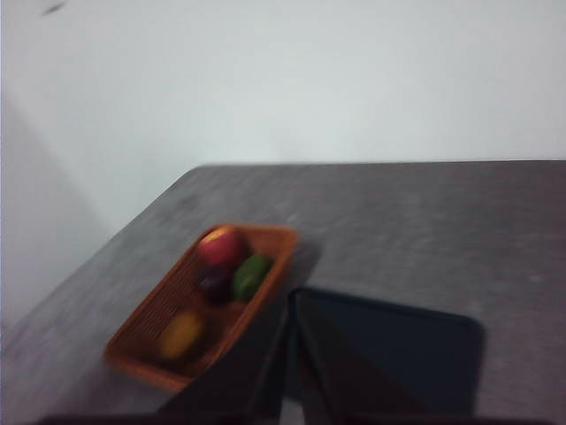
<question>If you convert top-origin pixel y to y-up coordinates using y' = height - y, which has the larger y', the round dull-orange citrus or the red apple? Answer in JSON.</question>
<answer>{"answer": "the red apple"}</answer>
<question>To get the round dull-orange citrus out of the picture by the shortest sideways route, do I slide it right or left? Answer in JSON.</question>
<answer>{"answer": "left"}</answer>
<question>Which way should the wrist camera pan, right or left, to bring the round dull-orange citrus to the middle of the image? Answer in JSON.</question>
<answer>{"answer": "left"}</answer>
